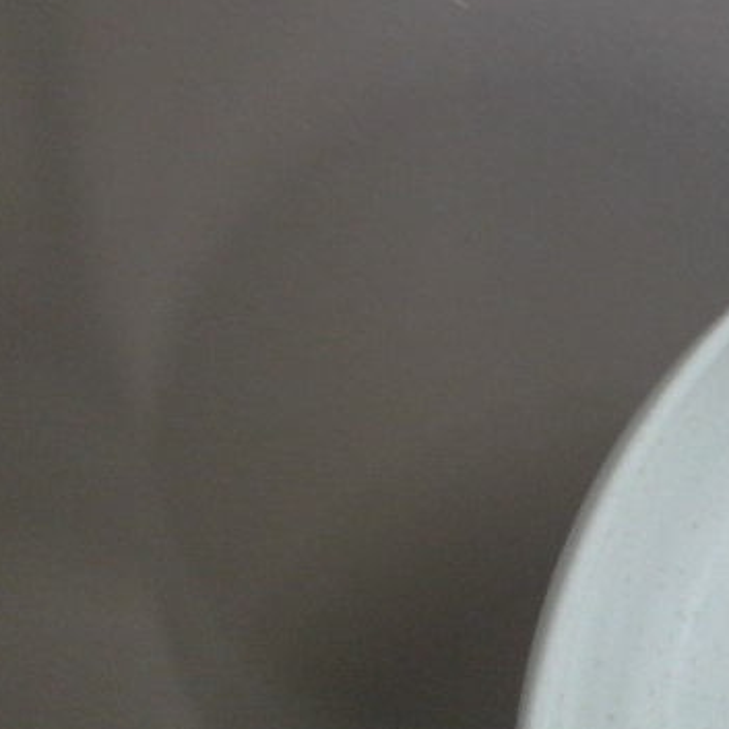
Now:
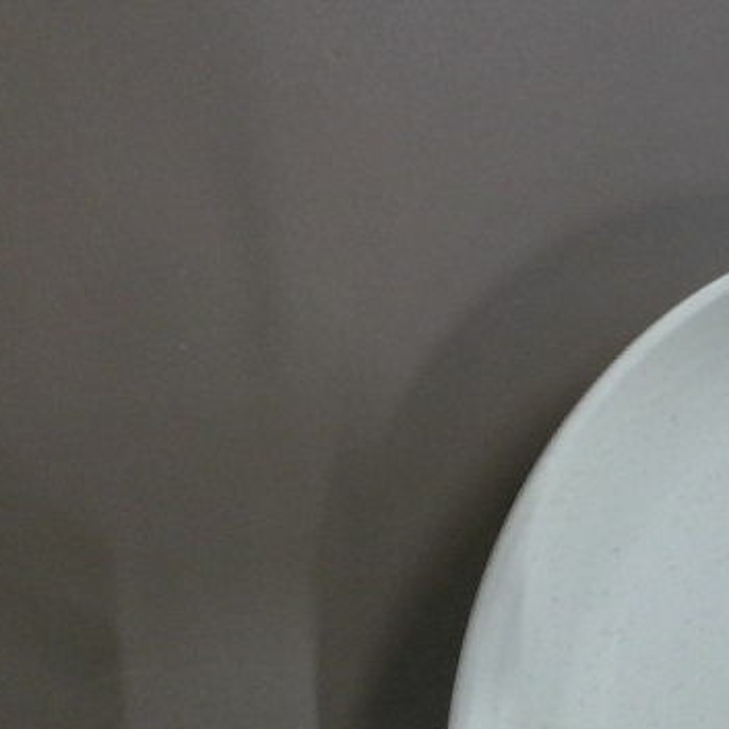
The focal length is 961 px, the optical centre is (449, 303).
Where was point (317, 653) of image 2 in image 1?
hidden
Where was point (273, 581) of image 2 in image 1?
hidden
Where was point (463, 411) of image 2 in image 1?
out of view
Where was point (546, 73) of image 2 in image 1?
out of view
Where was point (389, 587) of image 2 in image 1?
hidden
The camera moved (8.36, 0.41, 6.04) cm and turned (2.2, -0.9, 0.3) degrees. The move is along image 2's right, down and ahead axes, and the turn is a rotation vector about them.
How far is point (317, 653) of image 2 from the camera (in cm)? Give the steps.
Same point in image 1: hidden, so can't triangulate
Estimated depth ~ 17.9 cm
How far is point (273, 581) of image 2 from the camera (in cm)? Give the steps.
Same point in image 1: hidden, so can't triangulate
Estimated depth ~ 17.7 cm
